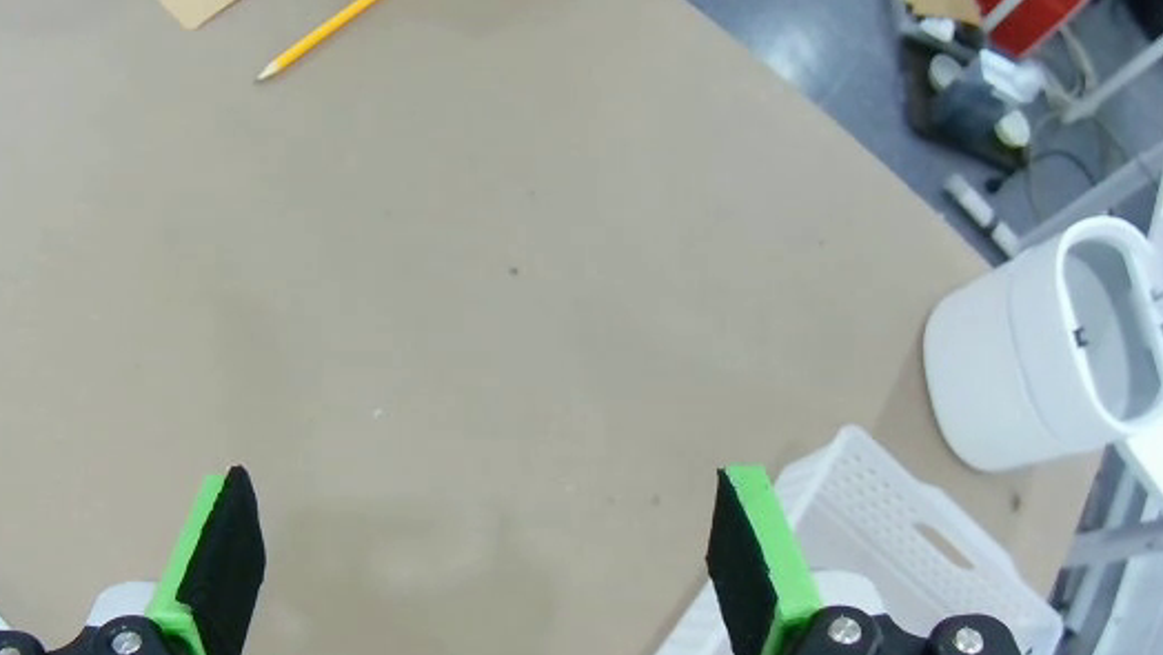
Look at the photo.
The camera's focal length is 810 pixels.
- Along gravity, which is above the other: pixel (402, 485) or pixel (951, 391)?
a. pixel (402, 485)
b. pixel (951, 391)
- b
